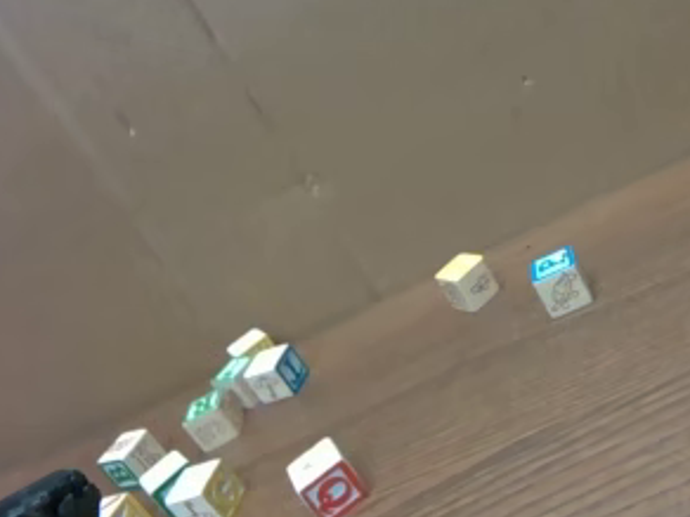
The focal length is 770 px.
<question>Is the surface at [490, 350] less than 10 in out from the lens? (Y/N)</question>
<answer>N</answer>
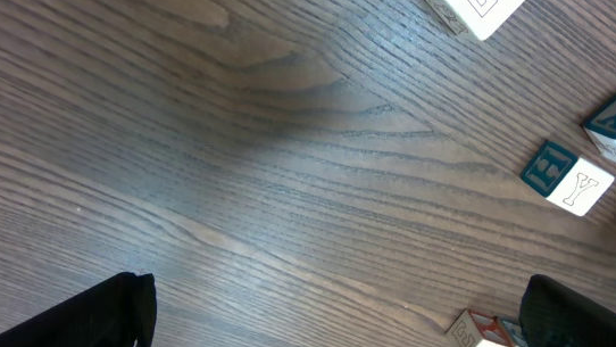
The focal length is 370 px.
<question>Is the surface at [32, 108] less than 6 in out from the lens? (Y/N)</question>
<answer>N</answer>
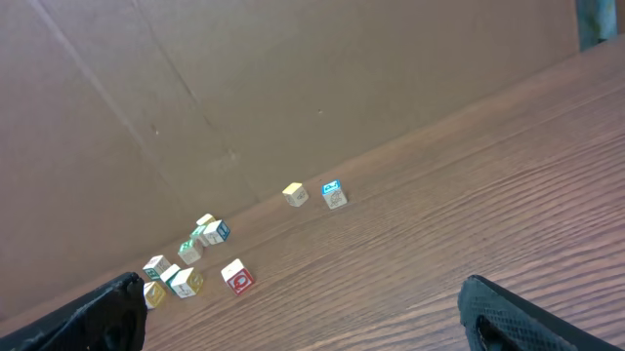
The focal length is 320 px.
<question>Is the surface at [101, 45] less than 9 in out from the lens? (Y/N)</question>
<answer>N</answer>
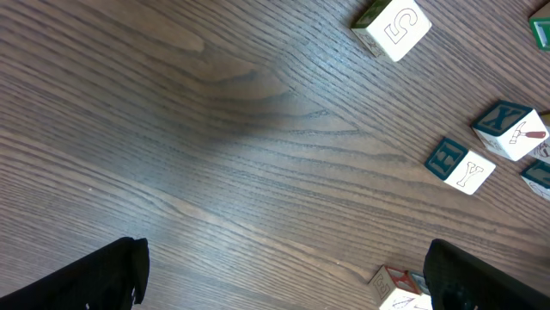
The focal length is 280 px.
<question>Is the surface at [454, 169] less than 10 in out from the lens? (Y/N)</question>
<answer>Y</answer>
